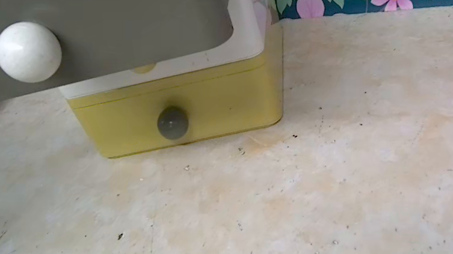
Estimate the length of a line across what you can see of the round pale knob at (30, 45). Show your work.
Actual size: about 2.9 cm
Edges: (15, 78), (41, 25)
Apparent size = sqrt((41 - 15)^2 + (78 - 25)^2) = 59 px
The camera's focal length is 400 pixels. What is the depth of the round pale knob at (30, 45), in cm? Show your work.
Distance from the camera = focal length * actual size / apparent size = 400 * 2.9 / 59 = 19.7 cm
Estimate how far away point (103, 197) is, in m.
0.382
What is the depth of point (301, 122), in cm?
39.6
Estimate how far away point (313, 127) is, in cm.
38.5
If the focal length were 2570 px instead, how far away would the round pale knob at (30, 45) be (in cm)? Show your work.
Distance from the camera = focal length * actual size / apparent size = 2570 * 2.9 / 59 = 126.3 cm
